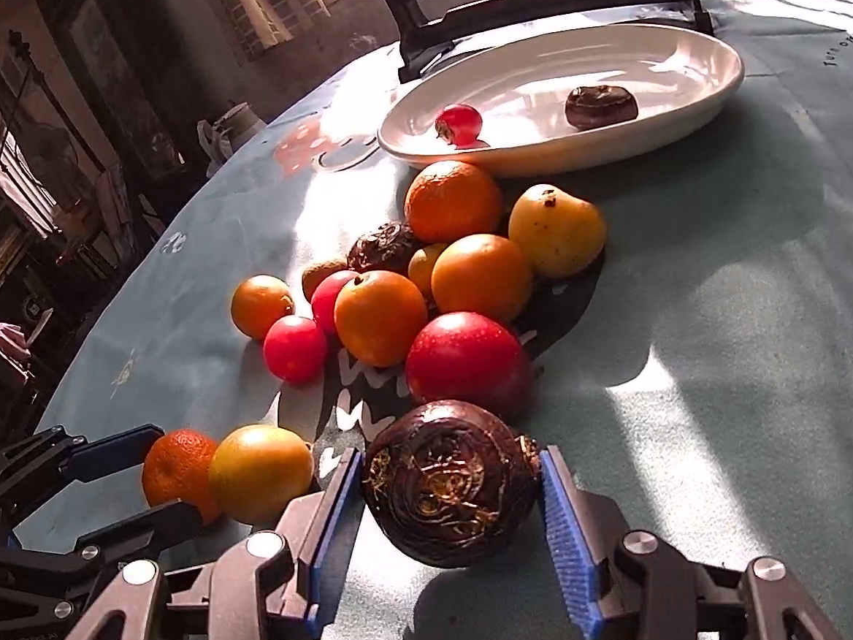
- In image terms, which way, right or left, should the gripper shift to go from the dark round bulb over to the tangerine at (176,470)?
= left
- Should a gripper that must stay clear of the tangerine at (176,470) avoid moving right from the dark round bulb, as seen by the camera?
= no
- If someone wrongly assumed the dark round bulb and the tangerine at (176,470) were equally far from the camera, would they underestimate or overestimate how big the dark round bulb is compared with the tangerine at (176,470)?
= overestimate
